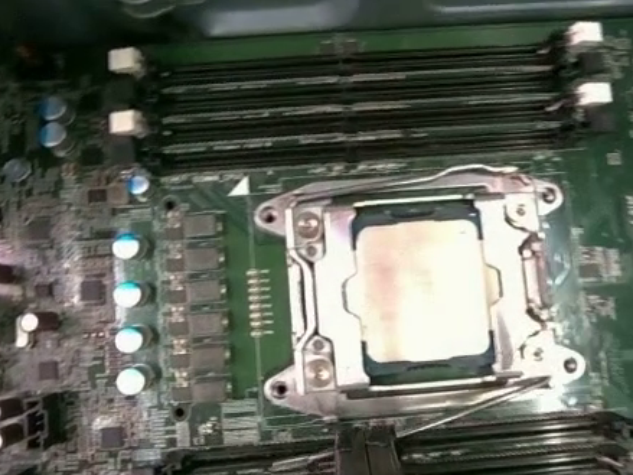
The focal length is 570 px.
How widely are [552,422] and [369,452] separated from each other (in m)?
0.077

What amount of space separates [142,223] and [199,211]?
0.76 inches

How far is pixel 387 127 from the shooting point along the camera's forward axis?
0.192m

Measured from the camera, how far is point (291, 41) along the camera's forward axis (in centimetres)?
19.7

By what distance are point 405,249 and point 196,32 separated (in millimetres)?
102

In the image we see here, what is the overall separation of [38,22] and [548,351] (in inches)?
7.55

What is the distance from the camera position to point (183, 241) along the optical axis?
187 millimetres

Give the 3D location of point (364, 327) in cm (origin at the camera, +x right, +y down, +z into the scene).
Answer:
(1.5, 2.8, 17.9)

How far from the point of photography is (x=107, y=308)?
18.6cm

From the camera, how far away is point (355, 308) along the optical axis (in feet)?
0.592

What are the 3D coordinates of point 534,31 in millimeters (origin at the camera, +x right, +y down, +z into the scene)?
(77, -73, 197)

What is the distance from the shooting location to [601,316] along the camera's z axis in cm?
18.8

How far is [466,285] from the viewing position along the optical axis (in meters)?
0.180

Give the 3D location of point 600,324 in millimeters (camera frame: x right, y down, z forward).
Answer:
(94, 29, 187)

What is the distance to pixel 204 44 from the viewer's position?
0.644 feet

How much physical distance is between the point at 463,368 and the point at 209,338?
0.081 meters

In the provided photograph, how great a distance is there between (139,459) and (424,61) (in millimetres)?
159

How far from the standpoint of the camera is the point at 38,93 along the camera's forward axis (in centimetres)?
19.4
